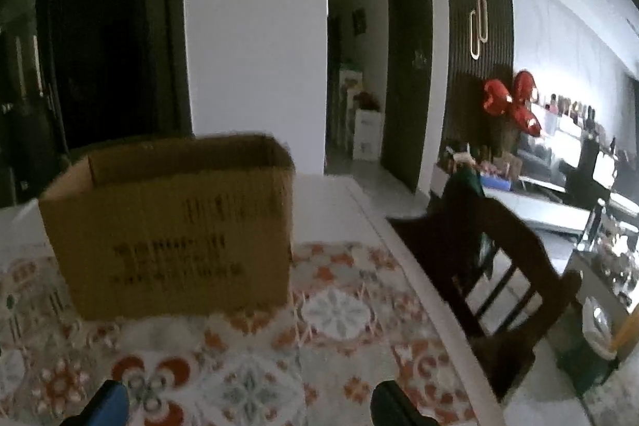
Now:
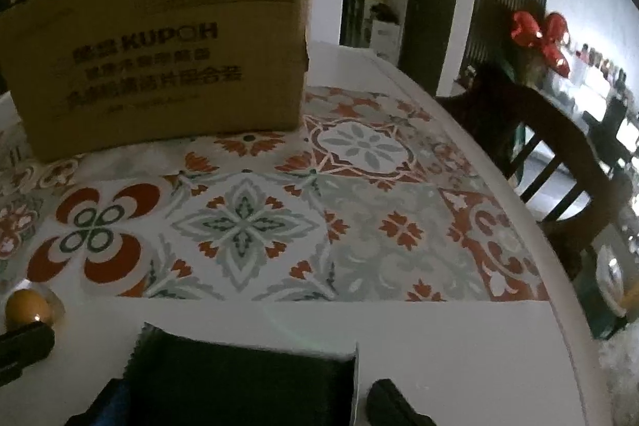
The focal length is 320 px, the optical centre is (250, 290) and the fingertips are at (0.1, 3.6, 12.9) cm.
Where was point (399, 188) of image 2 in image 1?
[359, 352]
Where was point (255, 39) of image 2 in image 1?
[252, 246]
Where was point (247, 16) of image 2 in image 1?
[246, 230]
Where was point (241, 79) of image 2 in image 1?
[243, 274]
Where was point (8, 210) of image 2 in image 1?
[66, 363]
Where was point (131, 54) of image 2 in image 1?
[160, 253]
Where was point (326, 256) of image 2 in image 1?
[303, 416]
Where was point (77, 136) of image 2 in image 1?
[117, 306]
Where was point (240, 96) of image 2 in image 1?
[243, 286]
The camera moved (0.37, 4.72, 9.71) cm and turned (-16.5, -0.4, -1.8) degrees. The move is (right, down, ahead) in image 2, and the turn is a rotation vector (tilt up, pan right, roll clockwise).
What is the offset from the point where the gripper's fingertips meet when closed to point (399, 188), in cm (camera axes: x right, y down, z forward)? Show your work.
Match in image 1: (359, 352)
Lens distortion: too large to triangulate
Depth ≈ 19.0 cm
Right of the camera ≈ 10.0 cm
Down from the camera ≈ -6.8 cm
From the fingertips = (right, down, depth) - fingertips = (10.0, -6.8, 19.0) - (0.1, 3.6, 12.9) = (9.9, -10.4, 6.1) cm
Between the fingers? no
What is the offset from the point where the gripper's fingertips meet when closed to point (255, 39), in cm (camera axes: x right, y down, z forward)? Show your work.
Match in image 1: (252, 246)
Lens distortion: too large to triangulate
Depth ≈ 16.1 cm
Right of the camera ≈ 0.3 cm
Down from the camera ≈ -16.3 cm
From the fingertips = (right, down, depth) - fingertips = (0.3, -16.3, 16.1) - (0.1, 3.6, 12.9) = (0.2, -19.9, 3.2) cm
Between the fingers? no
